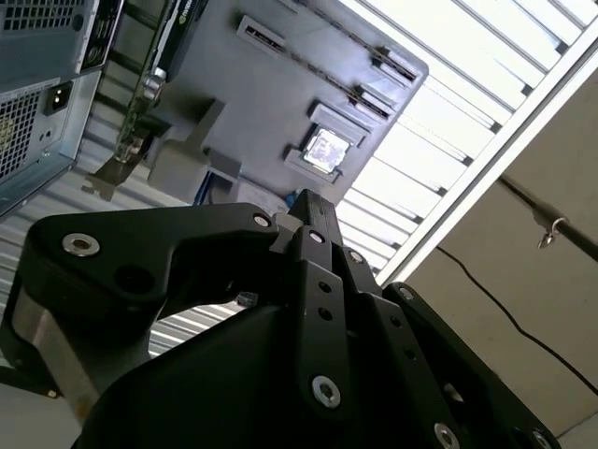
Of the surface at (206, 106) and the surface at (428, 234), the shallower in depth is the surface at (206, 106).
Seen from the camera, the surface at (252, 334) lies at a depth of 76mm.
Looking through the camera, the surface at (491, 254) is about 1427mm away.
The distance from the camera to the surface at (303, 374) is 63mm.
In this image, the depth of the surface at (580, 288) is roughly 1543mm.
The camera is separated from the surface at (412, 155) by 365mm.
